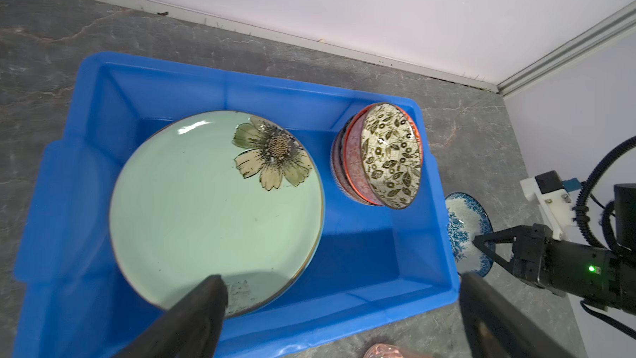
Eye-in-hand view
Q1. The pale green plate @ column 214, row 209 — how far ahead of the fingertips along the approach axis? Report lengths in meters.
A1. Approx. 0.144 m

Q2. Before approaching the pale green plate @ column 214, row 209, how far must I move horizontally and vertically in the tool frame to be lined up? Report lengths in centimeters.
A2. 13.0 cm left, 7.7 cm down

